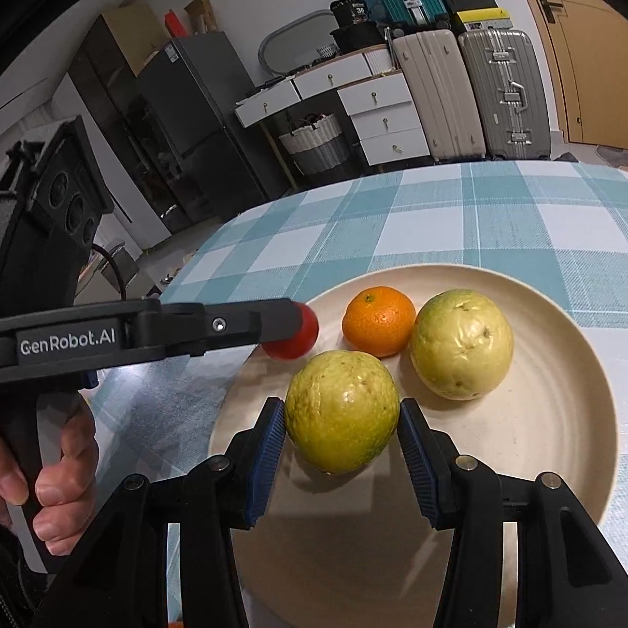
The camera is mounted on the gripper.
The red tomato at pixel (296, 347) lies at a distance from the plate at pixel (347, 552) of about 0.103 m.
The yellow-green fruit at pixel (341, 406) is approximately 0.045 m in width.
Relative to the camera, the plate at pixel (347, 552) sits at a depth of 0.109 m.
